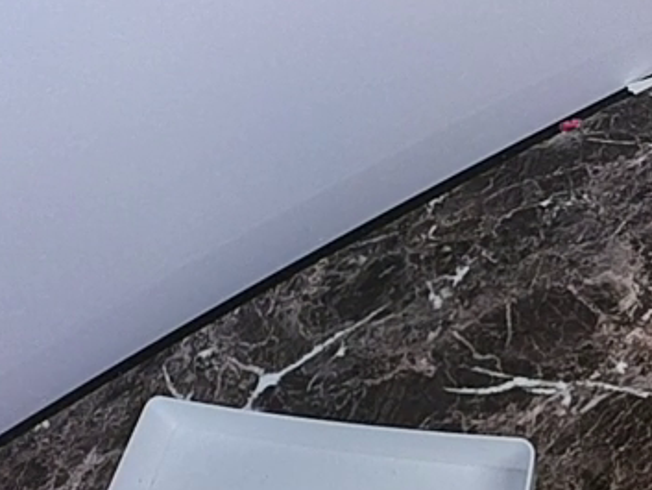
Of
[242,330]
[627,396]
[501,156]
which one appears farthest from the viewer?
[501,156]

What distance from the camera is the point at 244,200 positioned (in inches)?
19.96

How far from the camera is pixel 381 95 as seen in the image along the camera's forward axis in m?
0.50

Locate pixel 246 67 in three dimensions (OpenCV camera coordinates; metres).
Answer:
(-0.059, -0.127, 0.445)

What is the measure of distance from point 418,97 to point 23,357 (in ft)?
1.31

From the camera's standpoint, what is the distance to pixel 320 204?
535 mm

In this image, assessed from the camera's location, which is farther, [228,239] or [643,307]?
[228,239]

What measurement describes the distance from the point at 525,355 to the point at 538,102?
271 millimetres

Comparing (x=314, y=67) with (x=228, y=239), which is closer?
(x=314, y=67)

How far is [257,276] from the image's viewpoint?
1.807 feet

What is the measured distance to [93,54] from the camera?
399 millimetres

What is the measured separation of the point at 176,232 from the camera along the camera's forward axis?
49.8 centimetres

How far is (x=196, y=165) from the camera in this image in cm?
47.2

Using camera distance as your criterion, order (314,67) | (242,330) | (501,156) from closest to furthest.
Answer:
1. (314,67)
2. (242,330)
3. (501,156)

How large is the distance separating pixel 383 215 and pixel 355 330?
5.32 inches

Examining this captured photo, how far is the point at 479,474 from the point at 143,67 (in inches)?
13.48

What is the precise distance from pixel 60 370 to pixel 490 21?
473 millimetres

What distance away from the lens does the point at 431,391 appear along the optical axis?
0.40m

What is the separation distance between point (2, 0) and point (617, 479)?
18.66 inches

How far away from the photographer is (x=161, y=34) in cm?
40.9

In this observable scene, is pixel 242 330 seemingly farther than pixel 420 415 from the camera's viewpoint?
Yes

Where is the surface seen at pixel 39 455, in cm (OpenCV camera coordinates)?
(-24.5, 17.0, 47.8)

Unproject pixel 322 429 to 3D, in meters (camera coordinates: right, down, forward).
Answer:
(-0.004, 0.111, 0.374)
